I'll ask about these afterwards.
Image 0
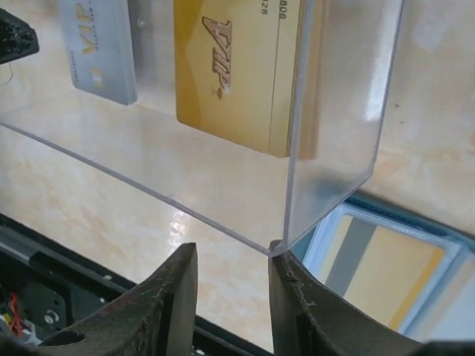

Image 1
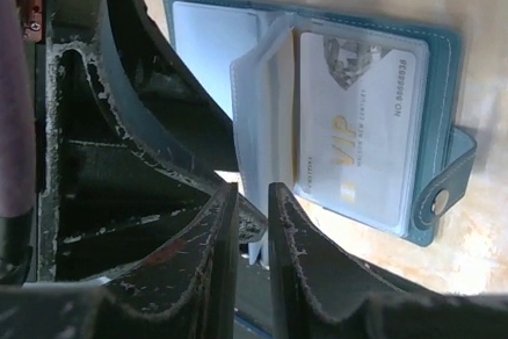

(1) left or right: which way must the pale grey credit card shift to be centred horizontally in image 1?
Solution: left
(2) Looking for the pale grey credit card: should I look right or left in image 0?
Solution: left
